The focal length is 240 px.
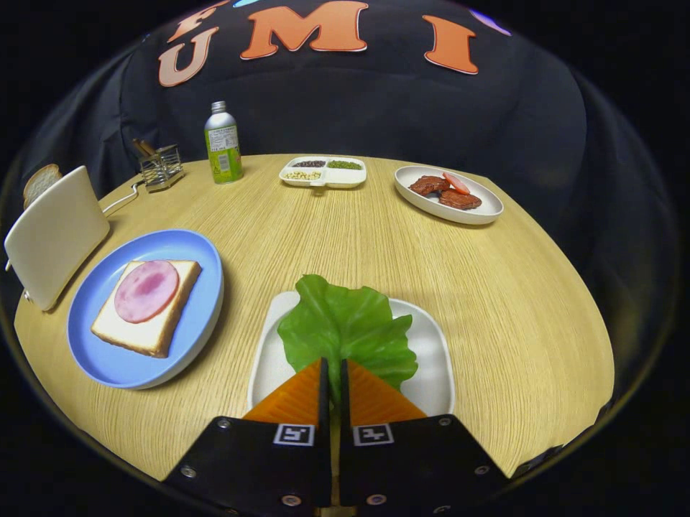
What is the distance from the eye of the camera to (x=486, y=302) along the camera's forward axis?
0.689 ft

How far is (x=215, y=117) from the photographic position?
0.31 m

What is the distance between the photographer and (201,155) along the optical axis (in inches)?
26.63

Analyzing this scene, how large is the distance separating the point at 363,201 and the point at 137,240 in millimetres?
323

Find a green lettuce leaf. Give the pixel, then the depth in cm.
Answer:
(343, 324), 15.5 cm

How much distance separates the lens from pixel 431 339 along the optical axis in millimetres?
164

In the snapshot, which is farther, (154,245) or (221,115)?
(221,115)

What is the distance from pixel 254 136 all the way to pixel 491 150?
0.73 m

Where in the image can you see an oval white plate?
[480,214]

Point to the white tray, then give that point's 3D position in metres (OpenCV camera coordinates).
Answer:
(434, 358), at (0.067, 0.084, 0.151)

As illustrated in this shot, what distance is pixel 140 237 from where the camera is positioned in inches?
7.78

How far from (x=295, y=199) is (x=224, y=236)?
134 millimetres

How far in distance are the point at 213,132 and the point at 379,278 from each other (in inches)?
15.98

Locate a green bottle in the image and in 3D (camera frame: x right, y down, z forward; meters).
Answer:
(223, 143), at (-0.220, -0.247, 0.345)

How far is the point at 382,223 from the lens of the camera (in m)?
0.31

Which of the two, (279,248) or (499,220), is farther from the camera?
(499,220)

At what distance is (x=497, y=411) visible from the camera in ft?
0.39

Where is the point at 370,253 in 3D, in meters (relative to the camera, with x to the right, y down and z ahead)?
(0.028, -0.006, 0.257)

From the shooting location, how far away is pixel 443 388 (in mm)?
129

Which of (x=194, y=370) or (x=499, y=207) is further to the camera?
(x=499, y=207)

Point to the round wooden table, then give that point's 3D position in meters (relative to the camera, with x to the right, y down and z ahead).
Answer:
(516, 301), at (0.196, 0.053, 0.212)

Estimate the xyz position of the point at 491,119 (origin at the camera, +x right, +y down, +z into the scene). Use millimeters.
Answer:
(432, -472, 464)

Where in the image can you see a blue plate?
(106, 358)
